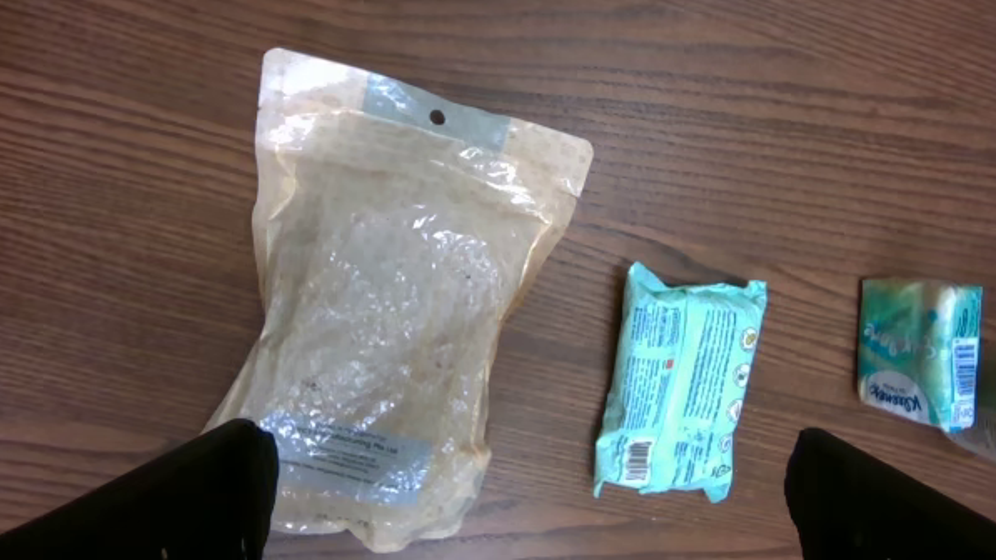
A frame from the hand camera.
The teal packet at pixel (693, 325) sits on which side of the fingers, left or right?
Going by the photo, right.
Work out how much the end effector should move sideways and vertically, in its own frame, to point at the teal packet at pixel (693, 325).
It's 3.4 in right and 3.2 in down in the gripper's frame.
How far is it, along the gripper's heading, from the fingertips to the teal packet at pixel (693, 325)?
That'd be 6.5 in.
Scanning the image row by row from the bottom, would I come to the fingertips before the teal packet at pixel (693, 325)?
Yes.
